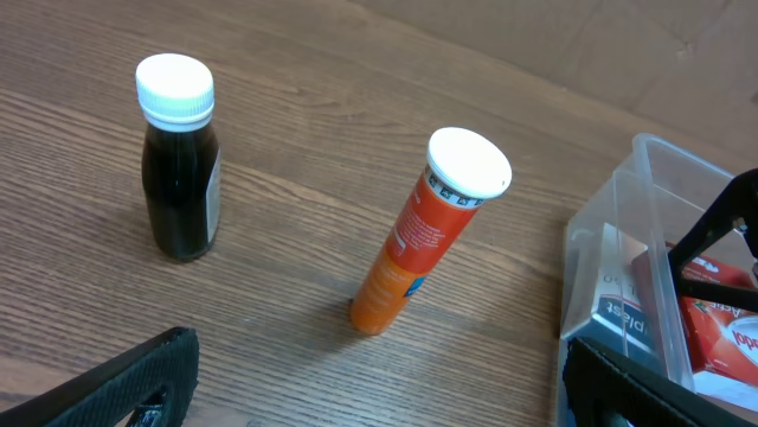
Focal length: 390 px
jaws-to-bottle at [174, 78] translation ... left by 0.084 m, up by 0.053 m, forward by 0.095 m
